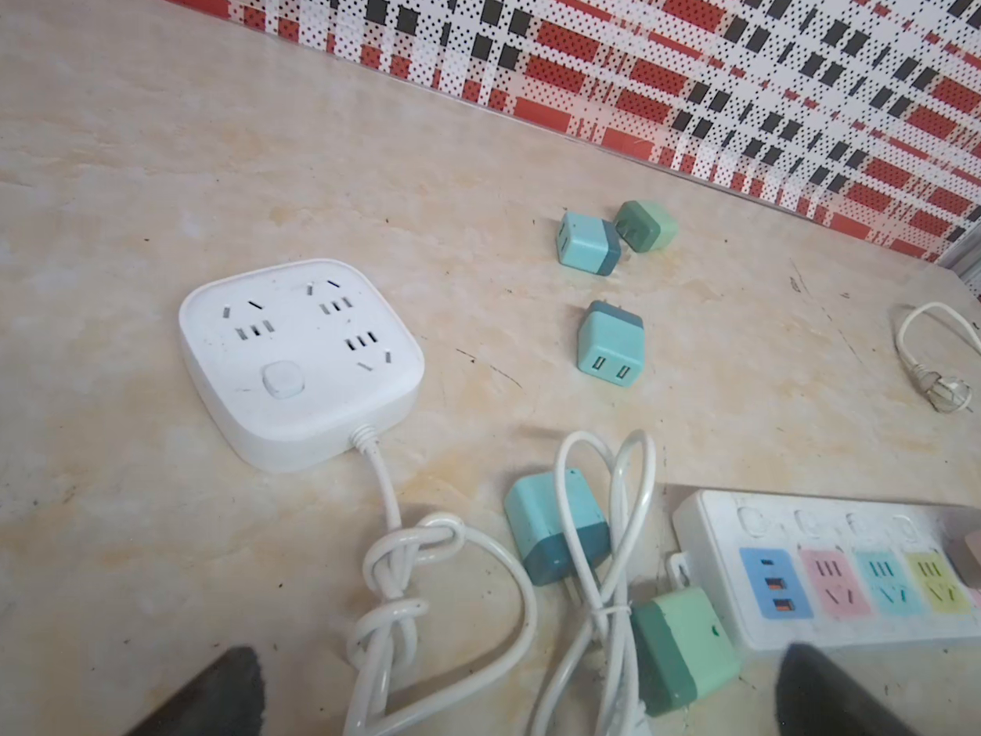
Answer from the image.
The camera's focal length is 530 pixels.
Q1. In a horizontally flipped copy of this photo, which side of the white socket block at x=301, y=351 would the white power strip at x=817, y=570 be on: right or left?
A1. Left

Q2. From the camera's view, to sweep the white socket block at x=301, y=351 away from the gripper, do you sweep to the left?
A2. Yes

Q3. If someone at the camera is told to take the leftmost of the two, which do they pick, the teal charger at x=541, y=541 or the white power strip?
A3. The teal charger

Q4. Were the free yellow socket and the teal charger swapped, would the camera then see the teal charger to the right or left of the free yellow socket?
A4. Right

